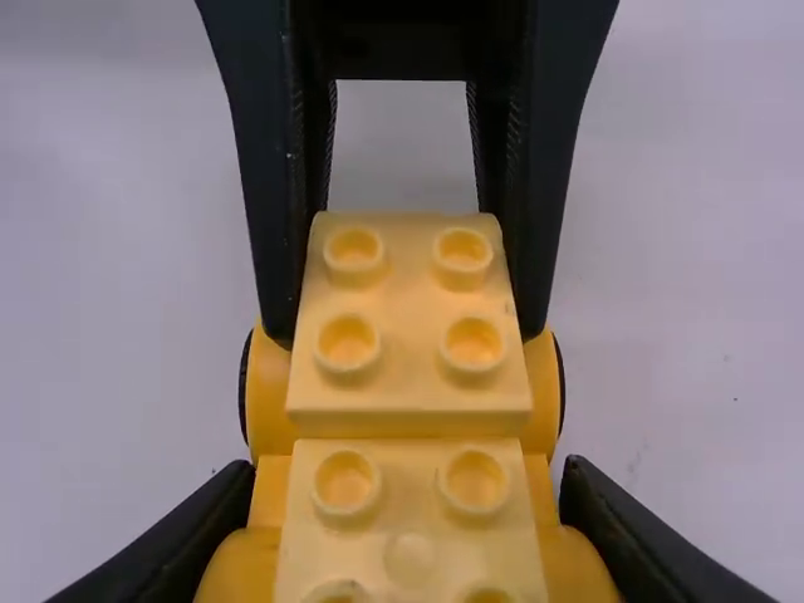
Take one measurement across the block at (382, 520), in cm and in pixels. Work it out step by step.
Physical size ≈ 3.1 cm
Edge pixels: (285, 520), (533, 520)
Size in the image = 533 - 285 = 248 px
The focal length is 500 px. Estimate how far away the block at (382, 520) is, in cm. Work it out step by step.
Distance = focal length × physical size / size in the image = 500 × 3.1 / 248 = 6.2 cm
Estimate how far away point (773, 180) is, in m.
0.179
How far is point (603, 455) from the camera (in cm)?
11.1
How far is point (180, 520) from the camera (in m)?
0.069
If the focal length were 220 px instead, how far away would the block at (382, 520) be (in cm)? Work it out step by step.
Distance = focal length × physical size / size in the image = 220 × 3.1 / 248 = 2.8 cm
